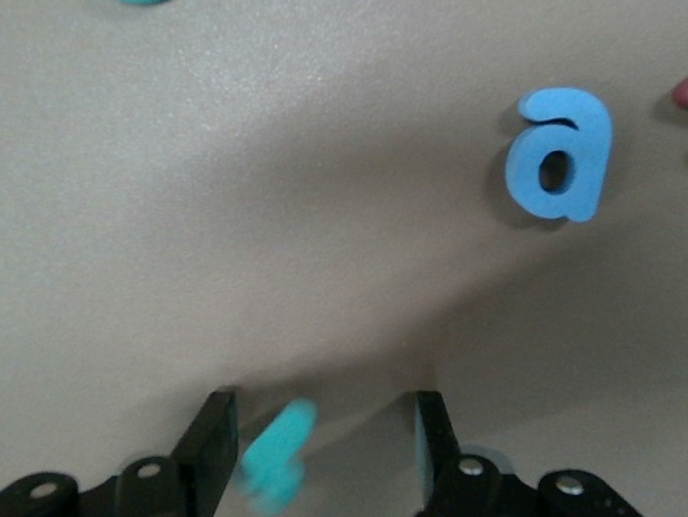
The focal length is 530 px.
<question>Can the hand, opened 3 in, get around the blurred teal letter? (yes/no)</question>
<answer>Yes</answer>
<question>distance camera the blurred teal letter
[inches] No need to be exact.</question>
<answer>6 in</answer>
